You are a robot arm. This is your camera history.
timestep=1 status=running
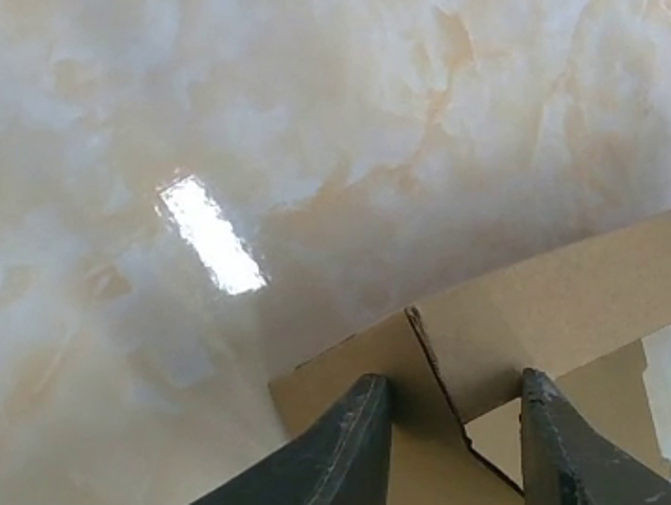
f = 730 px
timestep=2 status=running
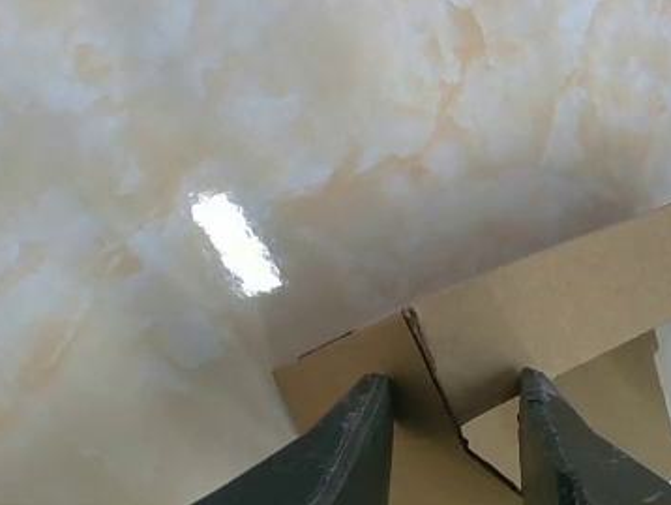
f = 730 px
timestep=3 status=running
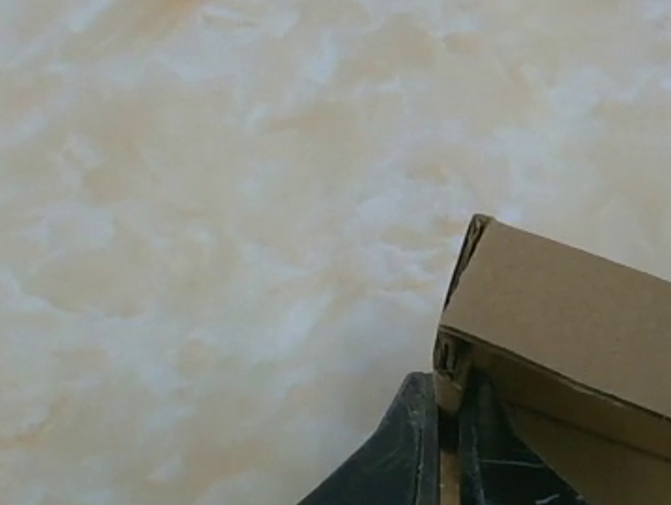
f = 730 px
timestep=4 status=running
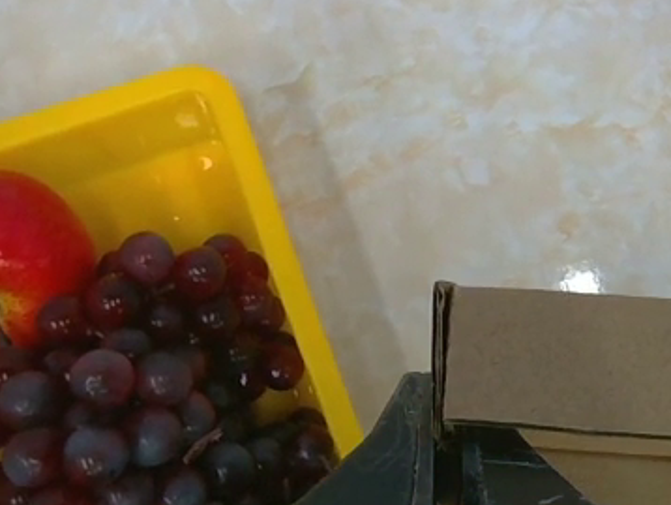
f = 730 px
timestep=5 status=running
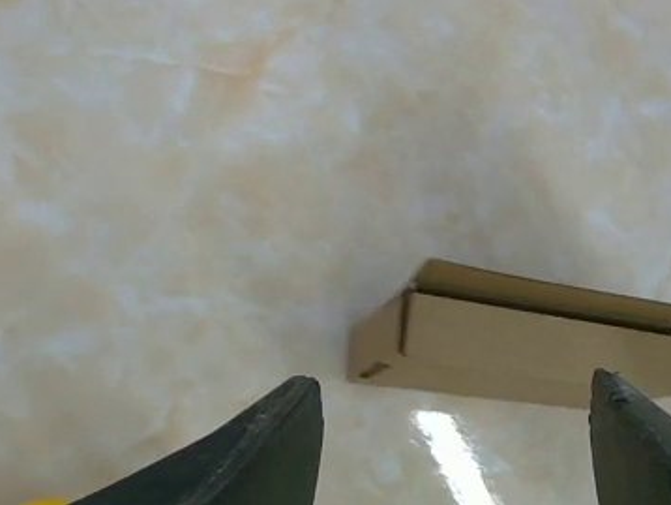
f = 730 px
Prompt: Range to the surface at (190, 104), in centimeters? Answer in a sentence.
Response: Seen from the camera, the surface at (190, 104) lies at a depth of 37.1 centimeters.

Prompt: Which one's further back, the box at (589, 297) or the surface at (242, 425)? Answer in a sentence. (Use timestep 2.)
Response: Between the surface at (242, 425) and the box at (589, 297), the one that lies farther from the camera is the surface at (242, 425).

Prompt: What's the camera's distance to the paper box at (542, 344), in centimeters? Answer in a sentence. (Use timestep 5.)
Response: The paper box at (542, 344) lies at roughly 28.3 centimeters from the camera.

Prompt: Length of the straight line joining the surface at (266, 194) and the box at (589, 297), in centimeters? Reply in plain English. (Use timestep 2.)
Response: Straight-line distance, the surface at (266, 194) to the box at (589, 297): 9.6 centimeters.

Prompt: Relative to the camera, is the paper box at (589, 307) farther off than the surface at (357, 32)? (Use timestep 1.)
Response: No

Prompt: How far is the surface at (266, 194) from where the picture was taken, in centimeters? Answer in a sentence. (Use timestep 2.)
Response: The camera is separated from the surface at (266, 194) by 21.0 centimeters.

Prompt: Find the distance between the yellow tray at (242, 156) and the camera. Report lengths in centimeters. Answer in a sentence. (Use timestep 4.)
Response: The z-distance from the camera to the yellow tray at (242, 156) is 31.5 centimeters.

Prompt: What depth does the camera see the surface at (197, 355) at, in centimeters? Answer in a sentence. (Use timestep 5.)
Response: The distance between the lens and the surface at (197, 355) is 33.7 centimeters.

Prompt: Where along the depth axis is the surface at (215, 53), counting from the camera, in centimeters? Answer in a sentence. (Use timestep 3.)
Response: The camera is separated from the surface at (215, 53) by 25.0 centimeters.

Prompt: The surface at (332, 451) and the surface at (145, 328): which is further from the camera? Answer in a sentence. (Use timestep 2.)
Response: Seen from the camera, of the surface at (332, 451) and the surface at (145, 328) the further one is the surface at (145, 328).

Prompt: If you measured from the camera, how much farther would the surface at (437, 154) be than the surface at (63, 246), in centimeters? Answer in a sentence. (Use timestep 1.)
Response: The additional distance from the camera to the surface at (437, 154), beyond the surface at (63, 246), is 5.4 centimeters.

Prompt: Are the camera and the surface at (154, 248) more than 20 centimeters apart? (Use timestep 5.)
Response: Yes

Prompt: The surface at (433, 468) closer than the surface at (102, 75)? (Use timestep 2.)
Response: Yes

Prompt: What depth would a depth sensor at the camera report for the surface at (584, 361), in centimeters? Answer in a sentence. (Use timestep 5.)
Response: The depth of the surface at (584, 361) is 28.5 centimeters.

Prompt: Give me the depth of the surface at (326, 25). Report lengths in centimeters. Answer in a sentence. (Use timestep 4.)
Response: The z-distance from the camera to the surface at (326, 25) is 38.7 centimeters.

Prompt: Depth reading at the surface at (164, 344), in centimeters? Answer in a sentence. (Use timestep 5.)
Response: The distance between the camera and the surface at (164, 344) comes out to 33.6 centimeters.

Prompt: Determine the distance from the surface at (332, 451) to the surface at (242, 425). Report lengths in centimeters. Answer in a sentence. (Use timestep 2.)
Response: Measured in 3D, the distance from the surface at (332, 451) to the surface at (242, 425) is 10.4 centimeters.

